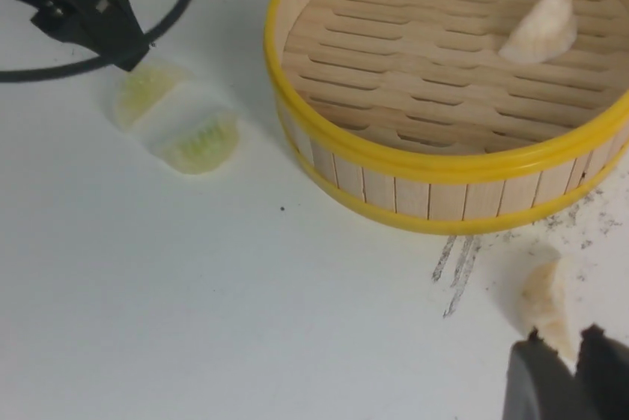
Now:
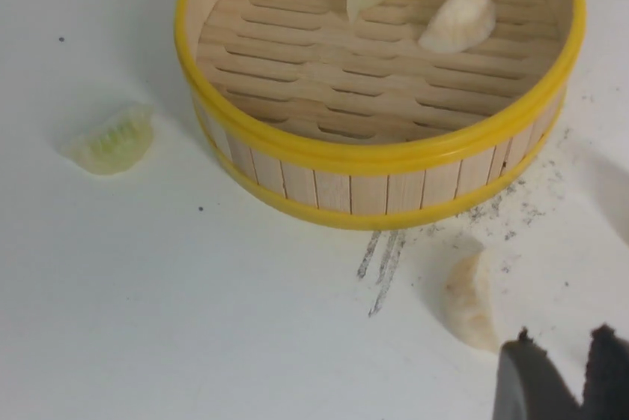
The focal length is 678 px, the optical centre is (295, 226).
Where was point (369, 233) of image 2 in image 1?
[445, 237]
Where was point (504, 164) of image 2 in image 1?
[583, 175]
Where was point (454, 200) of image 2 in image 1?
[531, 209]
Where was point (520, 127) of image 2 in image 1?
[600, 140]
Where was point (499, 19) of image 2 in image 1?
[581, 31]
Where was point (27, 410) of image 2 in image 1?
[122, 391]
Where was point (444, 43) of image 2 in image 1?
[525, 54]
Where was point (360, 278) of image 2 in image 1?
[435, 281]
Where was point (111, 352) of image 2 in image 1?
[199, 341]
